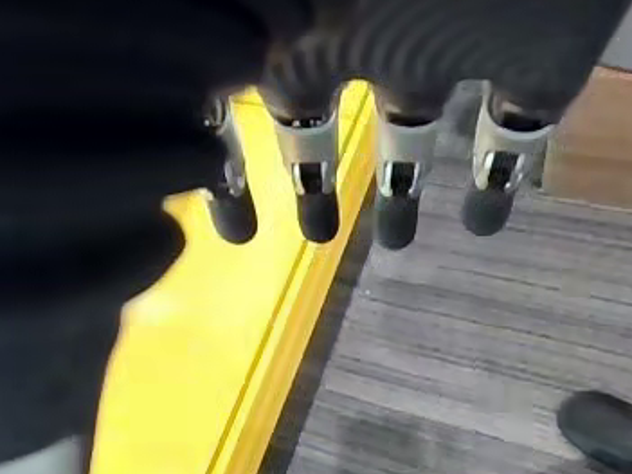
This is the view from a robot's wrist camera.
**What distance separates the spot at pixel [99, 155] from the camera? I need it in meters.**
0.054

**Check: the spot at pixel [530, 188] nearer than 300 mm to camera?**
Nope

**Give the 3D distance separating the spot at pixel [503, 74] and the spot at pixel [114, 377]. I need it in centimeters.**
40.4

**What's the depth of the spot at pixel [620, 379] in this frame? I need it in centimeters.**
56.6

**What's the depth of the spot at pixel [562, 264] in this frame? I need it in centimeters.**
63.3

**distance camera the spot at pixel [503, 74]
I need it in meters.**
0.104

